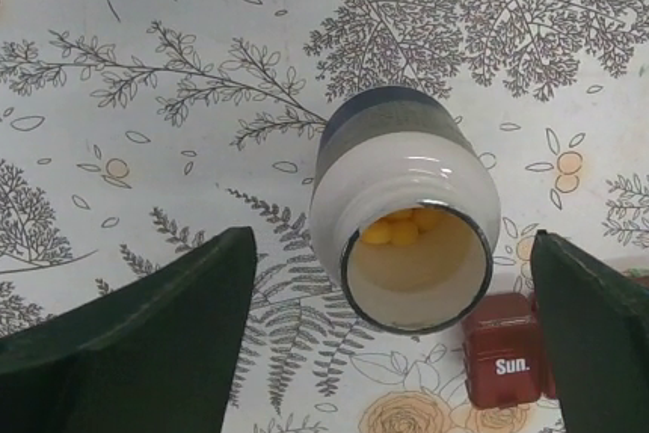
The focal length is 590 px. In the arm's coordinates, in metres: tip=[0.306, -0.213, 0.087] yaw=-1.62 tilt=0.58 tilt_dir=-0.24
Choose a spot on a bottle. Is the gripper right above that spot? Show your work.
Bottle: pixel (399, 278)
Where the gripper would land: (393, 245)
Gap right in the picture ≈ 0.000 m
Gap up in the picture ≈ -0.004 m
Picture right, in the arm's axes = (cos(yaw), sin(yaw)) = (cos(-1.62), sin(-1.62)) = (-0.049, -0.999)
Picture up, in the arm's axes = (-sin(yaw), cos(yaw)) = (0.999, -0.049)
Move = gap right * picture right + gap up * picture up = 0.000 * (-0.049, -0.999) + (-0.004) * (0.999, -0.049) = (-0.004, 0.000) m
Target = tip + move = (0.306, -0.213) + (-0.004, 0.000) = (0.302, -0.213) m
Length of the move = sqrt((-0.004)^2 + 0.000^2) = 0.004 m
Lined up (within 0.02 m)? 0.004 < 0.02, so yes
